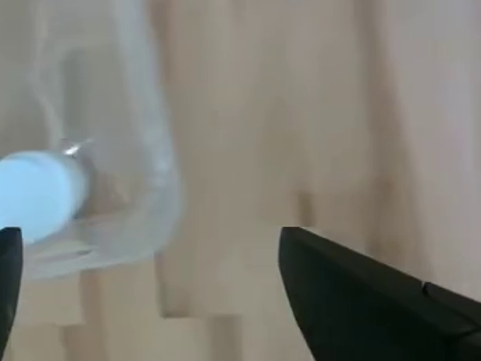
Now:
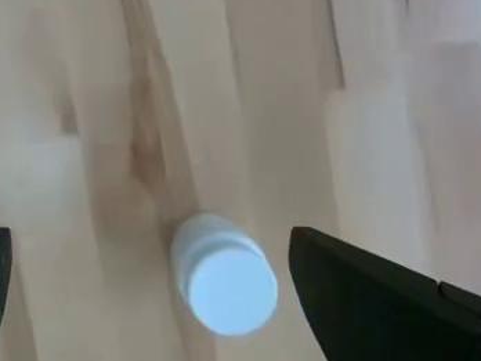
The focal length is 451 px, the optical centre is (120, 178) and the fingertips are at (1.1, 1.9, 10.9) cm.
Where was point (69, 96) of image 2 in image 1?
[307, 188]
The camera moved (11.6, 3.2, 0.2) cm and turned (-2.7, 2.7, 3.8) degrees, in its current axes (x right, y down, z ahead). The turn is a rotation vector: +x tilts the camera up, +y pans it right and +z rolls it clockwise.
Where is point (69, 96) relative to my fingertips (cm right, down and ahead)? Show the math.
Match in image 1: (307, 188)
Lens distortion: small
With the camera's turn undone = (307, 188) rotated by (2.7, -2.7, -3.8) degrees = (282, 155)
Disparity in x = 282 - 69 = 213 px
Pixels from centre = 282 - 120 = 162 px
Depth = (focal length * move right - pixels from centre * move ahead) / disparity = (451 * 11.6 - 162 * 0.2) / 213 = (5231.6 - 32.4) / 213 = 5199.2 / 213 = 24.4 cm
Right of the camera = (x - centre x) * depth / focal length = (69 - 120) * 24.4 / 451 = -2.8 cm
Down from the camera = (y - centre y) * depth / focal length = (96 - 178) * 24.4 / 451 = -4.4 cm
From the fingertips = (right, down, depth) - fingertips = (-2.8, -4.4, 24.4) - (1.1, 1.9, 10.9) = (-3.9, -6.3, 13.5) cm
Between the fingers? no
